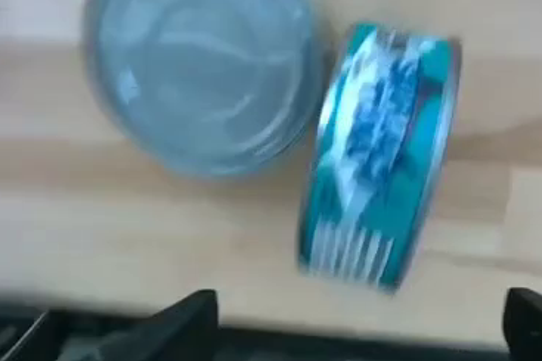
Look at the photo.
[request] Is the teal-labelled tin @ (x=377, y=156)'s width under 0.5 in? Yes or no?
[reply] No.
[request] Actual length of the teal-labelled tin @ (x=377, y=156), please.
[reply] 2.7 in.
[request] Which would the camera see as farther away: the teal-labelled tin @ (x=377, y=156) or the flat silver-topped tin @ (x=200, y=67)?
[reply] The flat silver-topped tin.
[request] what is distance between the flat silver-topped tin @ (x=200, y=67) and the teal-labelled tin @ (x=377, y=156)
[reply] 3.3 in.
